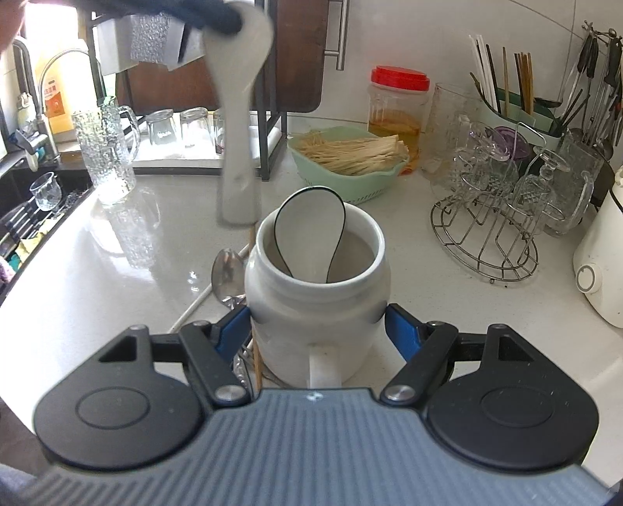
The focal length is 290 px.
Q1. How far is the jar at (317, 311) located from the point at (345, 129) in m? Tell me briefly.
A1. Roughly 0.371 m in a straight line.

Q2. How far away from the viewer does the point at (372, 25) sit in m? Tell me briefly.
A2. Depth: 0.370 m.

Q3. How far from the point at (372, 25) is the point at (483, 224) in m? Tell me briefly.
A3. Just about 0.359 m.

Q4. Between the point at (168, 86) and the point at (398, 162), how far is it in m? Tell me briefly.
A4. I get 0.405 m.

